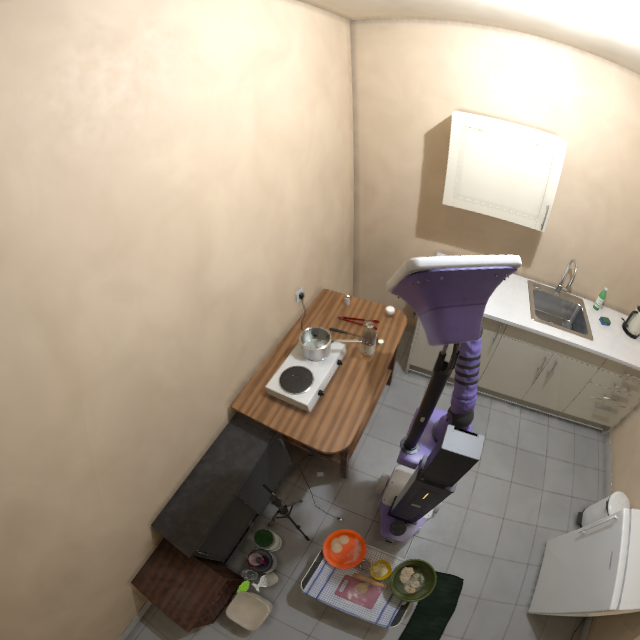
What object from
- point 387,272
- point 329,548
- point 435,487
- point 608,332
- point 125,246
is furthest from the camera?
point 387,272

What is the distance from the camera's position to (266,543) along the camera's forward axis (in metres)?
1.422

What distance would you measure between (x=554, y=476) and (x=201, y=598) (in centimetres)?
255.3

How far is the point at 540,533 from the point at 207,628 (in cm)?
233.0

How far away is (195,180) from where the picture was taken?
99.6 centimetres

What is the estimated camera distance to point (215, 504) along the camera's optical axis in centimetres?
130.0

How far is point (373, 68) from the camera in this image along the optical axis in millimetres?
1615

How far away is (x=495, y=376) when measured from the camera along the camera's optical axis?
211.2 centimetres

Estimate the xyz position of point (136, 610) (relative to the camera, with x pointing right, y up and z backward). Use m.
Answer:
(-1.178, -1.865, -1.084)

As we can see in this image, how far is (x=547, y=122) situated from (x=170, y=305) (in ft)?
7.756

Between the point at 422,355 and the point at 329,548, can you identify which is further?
the point at 422,355

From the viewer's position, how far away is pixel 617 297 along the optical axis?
5.461 feet

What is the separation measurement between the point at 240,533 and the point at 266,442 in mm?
734

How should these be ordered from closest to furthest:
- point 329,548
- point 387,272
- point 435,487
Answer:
point 435,487, point 329,548, point 387,272

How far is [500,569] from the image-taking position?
1310mm

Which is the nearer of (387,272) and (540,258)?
(540,258)

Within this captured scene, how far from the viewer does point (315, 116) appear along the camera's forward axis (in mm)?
1529

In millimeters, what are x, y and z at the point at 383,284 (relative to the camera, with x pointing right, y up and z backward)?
(595, 332, -2834)

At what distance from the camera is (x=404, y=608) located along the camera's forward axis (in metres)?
1.093

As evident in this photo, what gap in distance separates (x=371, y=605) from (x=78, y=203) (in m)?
2.130

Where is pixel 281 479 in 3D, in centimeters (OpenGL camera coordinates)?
(-26.6, -110.0, -192.3)

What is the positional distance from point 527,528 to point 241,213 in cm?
267.1
